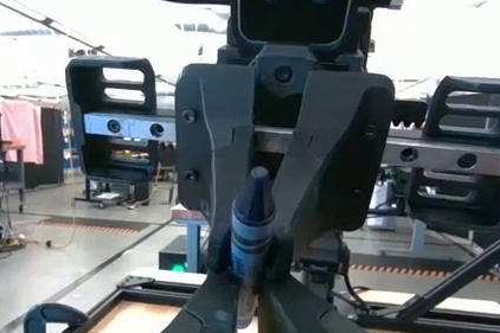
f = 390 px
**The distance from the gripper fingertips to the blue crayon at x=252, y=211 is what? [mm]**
It measures 35mm.

